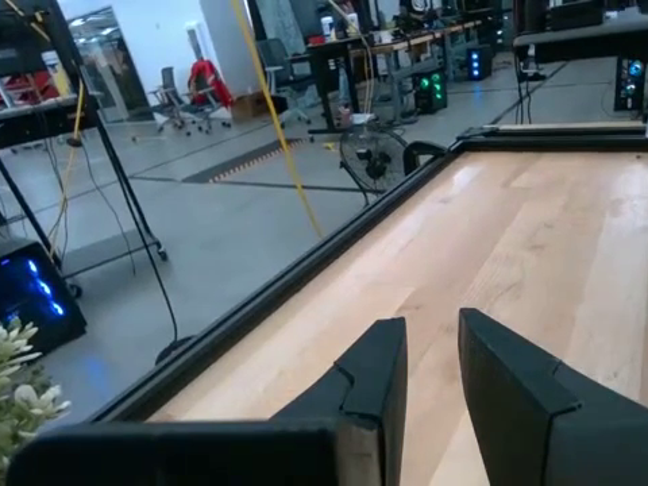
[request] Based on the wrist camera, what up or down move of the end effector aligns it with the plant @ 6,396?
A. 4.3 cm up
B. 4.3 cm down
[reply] B.
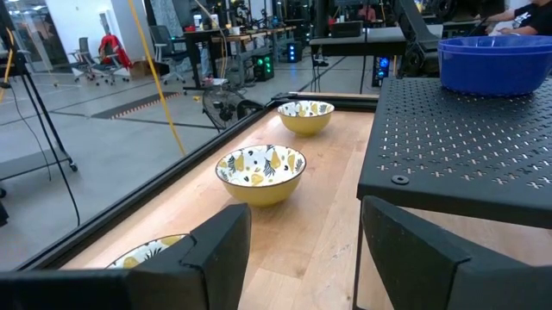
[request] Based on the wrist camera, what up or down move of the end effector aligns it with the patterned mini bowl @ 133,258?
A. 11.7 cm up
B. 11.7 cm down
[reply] B.
